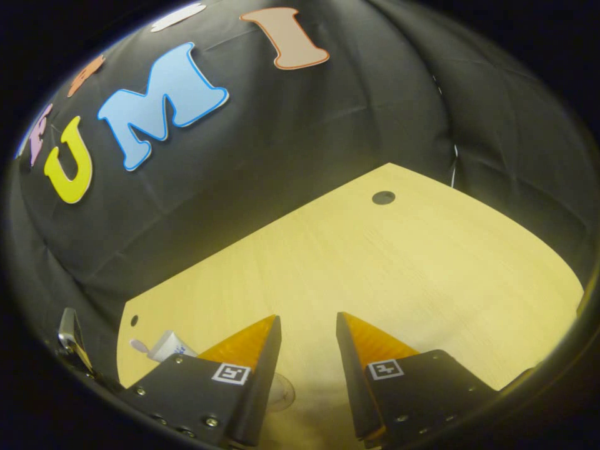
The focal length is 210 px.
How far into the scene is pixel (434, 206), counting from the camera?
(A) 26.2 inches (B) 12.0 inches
B
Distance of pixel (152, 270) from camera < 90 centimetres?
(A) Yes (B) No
A
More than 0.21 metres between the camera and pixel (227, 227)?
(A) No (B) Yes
B
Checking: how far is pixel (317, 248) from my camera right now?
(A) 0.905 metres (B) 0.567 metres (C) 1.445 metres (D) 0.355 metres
D
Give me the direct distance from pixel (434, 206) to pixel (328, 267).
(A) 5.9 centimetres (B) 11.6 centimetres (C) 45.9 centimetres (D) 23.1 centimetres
D
